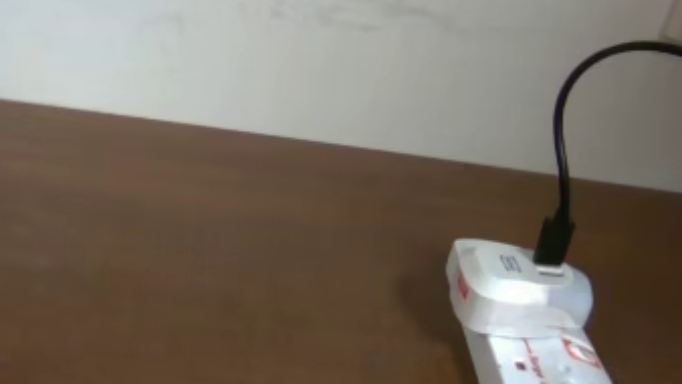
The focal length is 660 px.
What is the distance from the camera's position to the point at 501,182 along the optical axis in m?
0.635

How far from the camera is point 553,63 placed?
62.6 centimetres

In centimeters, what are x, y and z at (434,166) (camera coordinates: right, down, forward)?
(8.5, -2.3, 64.0)

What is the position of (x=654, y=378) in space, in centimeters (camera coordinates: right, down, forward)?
(18.2, 11.1, 41.8)

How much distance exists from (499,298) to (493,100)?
1.016ft

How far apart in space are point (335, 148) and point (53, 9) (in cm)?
29.0

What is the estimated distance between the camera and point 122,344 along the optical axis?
0.341m

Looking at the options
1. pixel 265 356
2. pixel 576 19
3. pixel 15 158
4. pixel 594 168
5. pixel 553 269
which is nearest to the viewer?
pixel 265 356

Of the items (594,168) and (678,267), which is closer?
(678,267)

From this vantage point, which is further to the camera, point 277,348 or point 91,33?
point 91,33

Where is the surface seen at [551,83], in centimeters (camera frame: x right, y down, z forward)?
(18.7, -9.8, 63.5)

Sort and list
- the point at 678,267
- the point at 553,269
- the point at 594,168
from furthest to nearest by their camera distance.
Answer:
the point at 594,168
the point at 678,267
the point at 553,269

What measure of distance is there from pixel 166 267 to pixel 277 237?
89 mm

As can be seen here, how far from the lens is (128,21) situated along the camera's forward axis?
1.874 feet

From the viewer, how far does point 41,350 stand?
32.2 cm

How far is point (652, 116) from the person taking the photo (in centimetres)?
66.2

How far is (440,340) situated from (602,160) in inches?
13.98

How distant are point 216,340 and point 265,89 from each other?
1.014 feet

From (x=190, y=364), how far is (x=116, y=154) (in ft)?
0.846

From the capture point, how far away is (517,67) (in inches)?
24.59

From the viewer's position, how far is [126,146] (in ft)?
1.807

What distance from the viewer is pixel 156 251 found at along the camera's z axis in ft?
1.385

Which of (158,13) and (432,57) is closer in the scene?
(158,13)
